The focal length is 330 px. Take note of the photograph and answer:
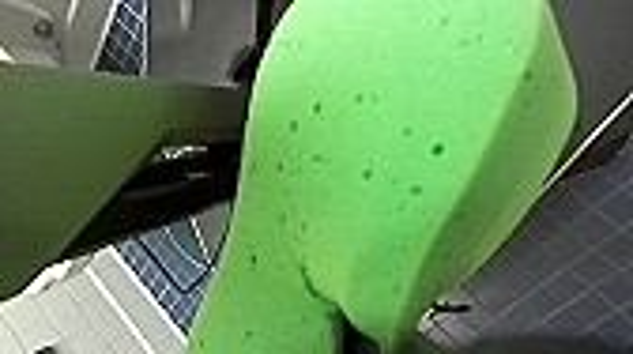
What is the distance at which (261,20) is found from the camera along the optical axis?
0.478m

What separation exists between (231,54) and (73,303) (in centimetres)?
92.9

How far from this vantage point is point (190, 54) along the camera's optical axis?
52.3 centimetres

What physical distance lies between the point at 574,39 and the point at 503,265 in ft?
1.375

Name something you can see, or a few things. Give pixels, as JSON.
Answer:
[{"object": "dark floor tiles", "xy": [585, 246]}, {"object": "sponge", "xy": [397, 160]}]

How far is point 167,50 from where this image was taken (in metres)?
0.544

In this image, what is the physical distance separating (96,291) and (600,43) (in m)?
1.273

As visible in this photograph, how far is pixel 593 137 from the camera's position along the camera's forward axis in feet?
1.089

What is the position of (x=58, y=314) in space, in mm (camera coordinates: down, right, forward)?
(381, -705, 923)

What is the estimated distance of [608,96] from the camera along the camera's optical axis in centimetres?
32.3

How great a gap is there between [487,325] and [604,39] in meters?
0.519

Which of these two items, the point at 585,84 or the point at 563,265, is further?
the point at 563,265

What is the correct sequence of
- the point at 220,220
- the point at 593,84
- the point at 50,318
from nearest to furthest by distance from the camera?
the point at 593,84 < the point at 220,220 < the point at 50,318

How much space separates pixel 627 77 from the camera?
1.039ft

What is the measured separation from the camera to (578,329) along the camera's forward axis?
57.8 centimetres

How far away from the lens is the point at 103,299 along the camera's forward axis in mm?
1012

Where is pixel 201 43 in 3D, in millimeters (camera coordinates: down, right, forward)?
(-214, -165, 513)
